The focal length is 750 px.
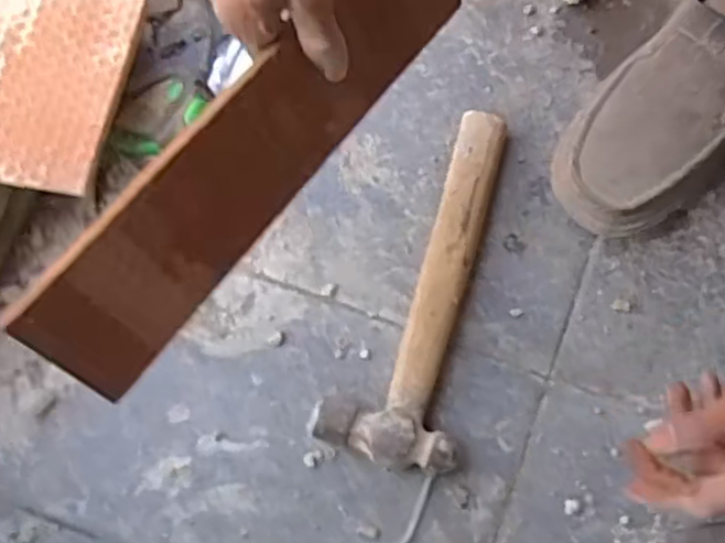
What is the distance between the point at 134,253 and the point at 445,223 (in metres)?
0.21

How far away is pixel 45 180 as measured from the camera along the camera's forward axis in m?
0.52

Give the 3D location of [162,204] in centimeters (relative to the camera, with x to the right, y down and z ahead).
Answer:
(-9.5, -3.3, 38.7)

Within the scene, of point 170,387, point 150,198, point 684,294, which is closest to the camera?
point 150,198

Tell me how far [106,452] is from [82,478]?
2.3 centimetres

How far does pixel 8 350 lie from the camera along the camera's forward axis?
1.844 feet

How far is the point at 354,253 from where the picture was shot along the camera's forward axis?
548mm

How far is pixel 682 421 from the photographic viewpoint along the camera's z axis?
39.2cm

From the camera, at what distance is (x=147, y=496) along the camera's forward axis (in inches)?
20.91

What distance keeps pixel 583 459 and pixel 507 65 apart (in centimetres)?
29.3

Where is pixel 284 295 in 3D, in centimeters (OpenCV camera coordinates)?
(-5.2, 1.7, 54.8)

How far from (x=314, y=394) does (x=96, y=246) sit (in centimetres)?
20.6

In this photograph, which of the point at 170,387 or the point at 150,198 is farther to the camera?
the point at 170,387

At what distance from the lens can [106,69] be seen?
0.53 m

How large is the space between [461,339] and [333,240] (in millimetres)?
118

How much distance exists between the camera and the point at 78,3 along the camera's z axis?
1.785 ft

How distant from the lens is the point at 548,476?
48.8cm

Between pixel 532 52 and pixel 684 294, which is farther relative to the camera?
pixel 532 52

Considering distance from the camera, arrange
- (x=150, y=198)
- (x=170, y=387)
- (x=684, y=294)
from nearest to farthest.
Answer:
(x=150, y=198) → (x=684, y=294) → (x=170, y=387)

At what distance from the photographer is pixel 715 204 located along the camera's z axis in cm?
50.6

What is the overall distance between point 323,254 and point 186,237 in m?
0.16

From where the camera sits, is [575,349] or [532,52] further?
[532,52]

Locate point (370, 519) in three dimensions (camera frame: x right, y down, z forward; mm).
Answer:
(8, 163, 502)
